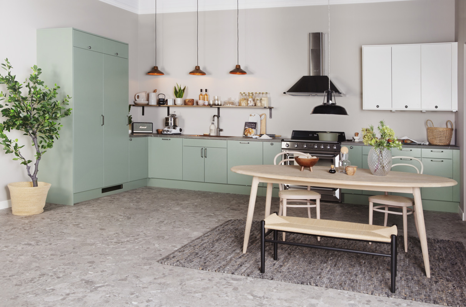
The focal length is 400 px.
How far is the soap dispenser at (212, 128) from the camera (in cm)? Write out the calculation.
Endpoints: (212, 121), (212, 135)
True span ≈ 23.6 cm
Span in pixels = 135 − 121 = 14 px
Distance = focal length × true span / span in pixels = 400 × 23.6 / 14 = 674.3 cm
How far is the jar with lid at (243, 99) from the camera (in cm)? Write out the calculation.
Endpoints: (243, 92), (242, 106)
True span ≈ 23.0 cm
Span in pixels = √((243 − 242)² + (106 − 92)²) = 14 px
Distance = focal length × true span / span in pixels = 400 × 23.0 / 14 = 657.1 cm
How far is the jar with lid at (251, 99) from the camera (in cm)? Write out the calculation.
Endpoints: (251, 92), (251, 106)
True span ≈ 22.6 cm
Span in pixels = 106 − 92 = 14 px
Distance = focal length × true span / span in pixels = 400 × 22.6 / 14 = 645.7 cm
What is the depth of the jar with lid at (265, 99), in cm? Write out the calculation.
Endpoints: (264, 92), (265, 107)
True span ≈ 23.8 cm
Span in pixels = √((265 − 264)² + (107 − 92)²) = 15 px
Distance = focal length × true span / span in pixels = 400 × 23.8 / 15 = 634.7 cm
